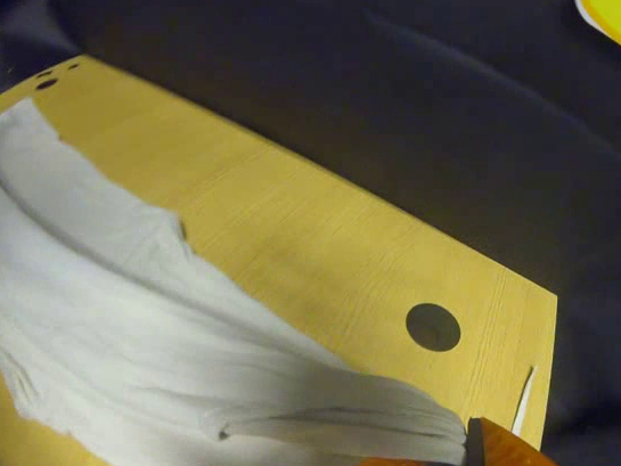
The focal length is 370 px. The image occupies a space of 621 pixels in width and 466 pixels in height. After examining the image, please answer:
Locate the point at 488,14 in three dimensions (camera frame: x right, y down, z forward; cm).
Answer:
(11.0, -19.3, 20.6)

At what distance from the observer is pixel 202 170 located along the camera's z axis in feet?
1.469

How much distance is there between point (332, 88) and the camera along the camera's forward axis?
356 mm

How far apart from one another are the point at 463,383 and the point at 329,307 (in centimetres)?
14.4

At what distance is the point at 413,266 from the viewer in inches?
15.33

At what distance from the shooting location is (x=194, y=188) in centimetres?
41.9

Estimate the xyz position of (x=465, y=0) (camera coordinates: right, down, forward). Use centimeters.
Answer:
(9.2, -20.6, 20.9)

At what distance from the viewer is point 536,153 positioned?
26.8cm

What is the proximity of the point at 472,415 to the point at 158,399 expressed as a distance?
25.5 cm

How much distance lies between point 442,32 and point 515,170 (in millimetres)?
162

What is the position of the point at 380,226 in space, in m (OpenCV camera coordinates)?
(0.082, -0.009, 0.429)

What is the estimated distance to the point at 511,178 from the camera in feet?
1.001

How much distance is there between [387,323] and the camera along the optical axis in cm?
32.1

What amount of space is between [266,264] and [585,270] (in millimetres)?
352

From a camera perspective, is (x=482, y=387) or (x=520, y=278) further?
(x=520, y=278)

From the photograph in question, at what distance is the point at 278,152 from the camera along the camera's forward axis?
0.509 metres

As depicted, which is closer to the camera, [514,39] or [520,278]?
[514,39]

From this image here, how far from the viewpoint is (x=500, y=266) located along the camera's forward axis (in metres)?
0.418

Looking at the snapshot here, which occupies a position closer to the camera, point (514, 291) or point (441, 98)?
point (441, 98)

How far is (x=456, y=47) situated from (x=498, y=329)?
0.320 metres

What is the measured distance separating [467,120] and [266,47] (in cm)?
24.2

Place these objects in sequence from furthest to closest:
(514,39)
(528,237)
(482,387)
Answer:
(528,237), (482,387), (514,39)

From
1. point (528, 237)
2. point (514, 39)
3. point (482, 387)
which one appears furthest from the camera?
point (528, 237)
